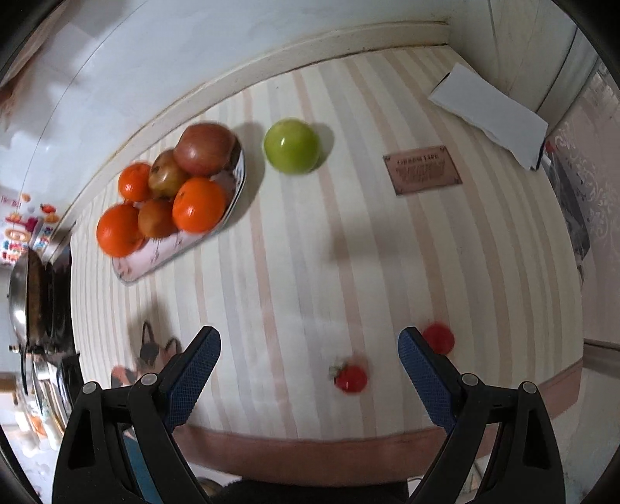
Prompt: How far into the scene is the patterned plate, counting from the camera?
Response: The patterned plate appears at a camera distance of 0.269 m.

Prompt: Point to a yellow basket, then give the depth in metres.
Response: This photo doesn't show any yellow basket.

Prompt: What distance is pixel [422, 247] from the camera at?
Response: The distance between the camera and pixel [422, 247] comes out to 0.197 m.

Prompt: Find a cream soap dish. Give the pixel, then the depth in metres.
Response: I can't spot any cream soap dish.

